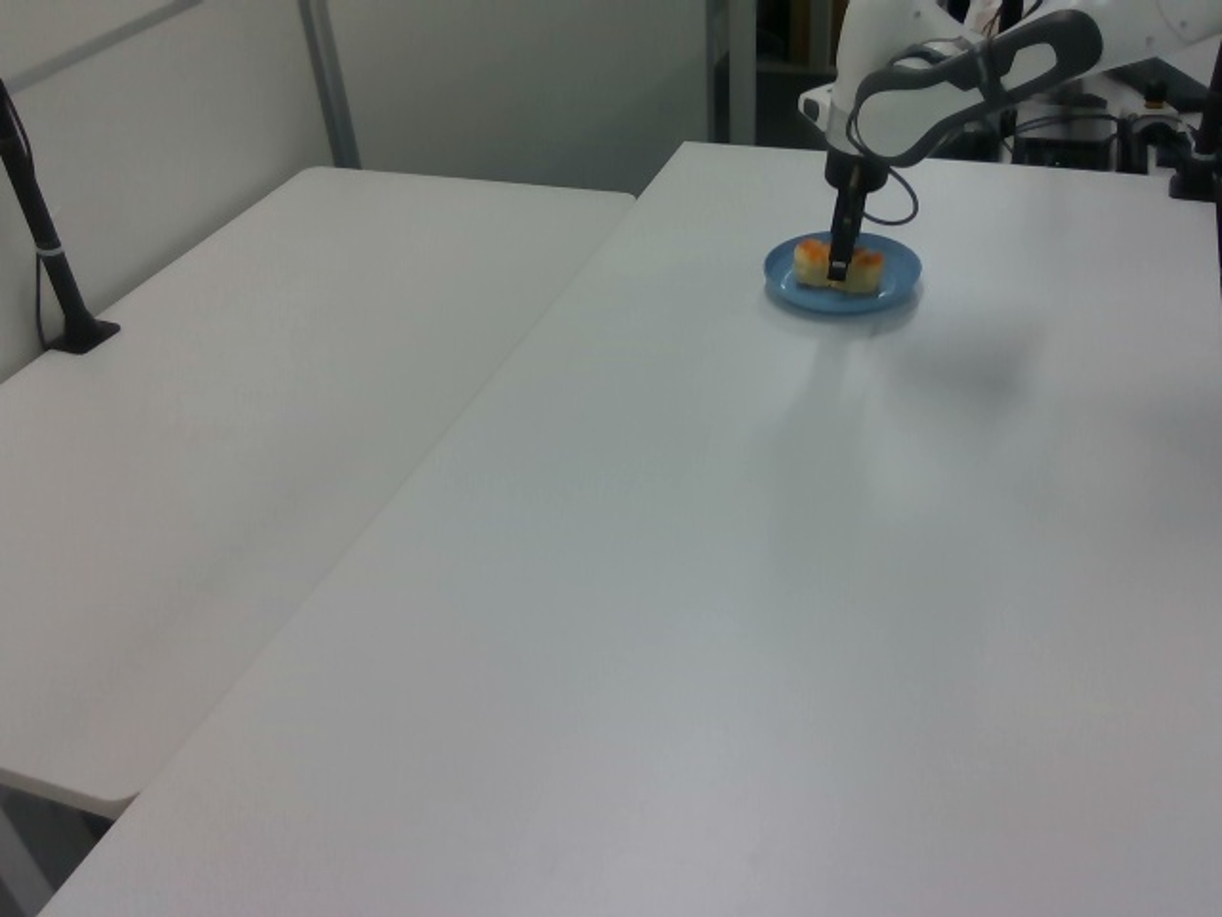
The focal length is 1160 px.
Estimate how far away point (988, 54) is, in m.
1.078
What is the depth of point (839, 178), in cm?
135.6
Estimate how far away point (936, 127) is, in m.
1.141
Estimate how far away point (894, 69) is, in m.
1.161
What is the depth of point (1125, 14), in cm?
101.4
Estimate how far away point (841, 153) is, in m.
1.343
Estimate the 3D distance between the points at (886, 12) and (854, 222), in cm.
24.1
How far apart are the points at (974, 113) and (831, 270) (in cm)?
34.7
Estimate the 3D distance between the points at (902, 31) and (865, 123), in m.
0.120
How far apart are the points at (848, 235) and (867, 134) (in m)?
0.201
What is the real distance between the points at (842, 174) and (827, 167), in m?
0.027
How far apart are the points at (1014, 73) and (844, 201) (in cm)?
31.9
